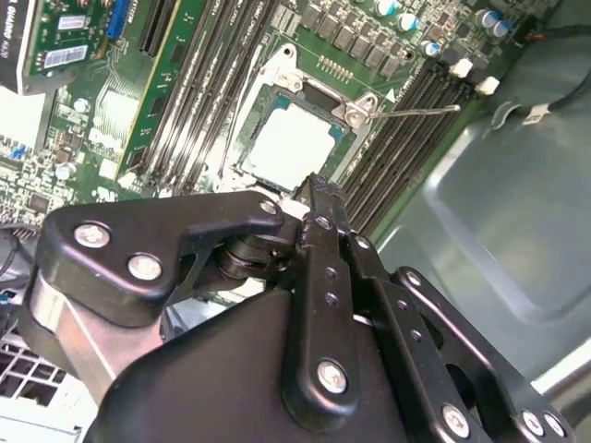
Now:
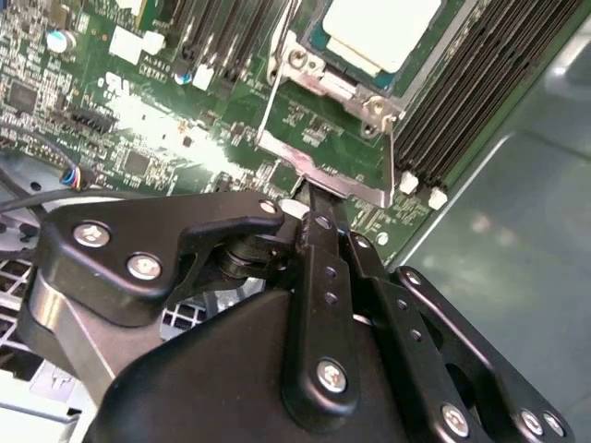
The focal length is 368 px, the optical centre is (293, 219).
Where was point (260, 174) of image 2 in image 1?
hidden
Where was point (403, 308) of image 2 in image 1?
on the gripper
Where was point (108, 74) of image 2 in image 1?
[99, 188]
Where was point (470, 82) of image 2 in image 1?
[367, 189]
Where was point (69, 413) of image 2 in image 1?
[75, 429]
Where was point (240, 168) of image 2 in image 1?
hidden
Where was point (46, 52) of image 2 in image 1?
[55, 175]
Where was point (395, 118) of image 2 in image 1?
hidden
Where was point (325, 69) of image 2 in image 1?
[255, 185]
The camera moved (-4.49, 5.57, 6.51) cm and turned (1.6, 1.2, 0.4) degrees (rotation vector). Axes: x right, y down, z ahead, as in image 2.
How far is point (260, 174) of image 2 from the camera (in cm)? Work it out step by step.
In image 1: hidden, so can't triangulate
Depth by eye ≈ 20.2 cm
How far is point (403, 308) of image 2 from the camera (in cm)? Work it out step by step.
In image 1: it moves with the camera, so can't triangulate
Depth by eye ≈ 9.5 cm
